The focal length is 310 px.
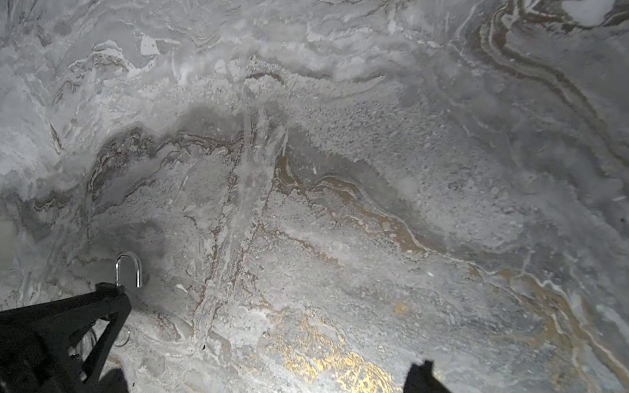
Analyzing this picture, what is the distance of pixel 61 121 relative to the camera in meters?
0.367

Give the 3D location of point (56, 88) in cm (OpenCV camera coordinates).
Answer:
(-35.1, -13.8, 37.8)

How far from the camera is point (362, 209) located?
0.738 feet

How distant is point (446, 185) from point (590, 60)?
0.090 m

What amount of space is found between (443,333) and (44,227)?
46.0cm

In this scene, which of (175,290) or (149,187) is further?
(149,187)

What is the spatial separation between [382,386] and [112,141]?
0.346 meters

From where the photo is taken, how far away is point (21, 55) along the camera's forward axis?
42.4 centimetres

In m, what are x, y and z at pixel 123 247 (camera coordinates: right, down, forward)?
(-0.204, 0.051, 0.301)

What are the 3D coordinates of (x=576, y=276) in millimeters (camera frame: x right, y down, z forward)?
(134, 40, 184)

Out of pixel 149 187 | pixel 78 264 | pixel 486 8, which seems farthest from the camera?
pixel 78 264

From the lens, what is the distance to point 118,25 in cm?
34.4

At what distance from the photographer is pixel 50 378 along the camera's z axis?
0.528 ft

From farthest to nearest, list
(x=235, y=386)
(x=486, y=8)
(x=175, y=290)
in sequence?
(x=175, y=290), (x=235, y=386), (x=486, y=8)

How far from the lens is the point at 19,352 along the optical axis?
0.157 metres

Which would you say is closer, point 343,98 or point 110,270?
point 343,98

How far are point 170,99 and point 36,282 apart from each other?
0.970 feet

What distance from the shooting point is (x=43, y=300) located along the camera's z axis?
0.339 meters

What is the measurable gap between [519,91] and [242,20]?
0.722 feet

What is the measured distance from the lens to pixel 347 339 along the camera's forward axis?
0.217 metres

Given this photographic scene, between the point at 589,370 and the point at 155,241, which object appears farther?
the point at 155,241

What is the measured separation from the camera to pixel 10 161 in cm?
40.5

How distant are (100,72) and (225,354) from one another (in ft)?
1.113
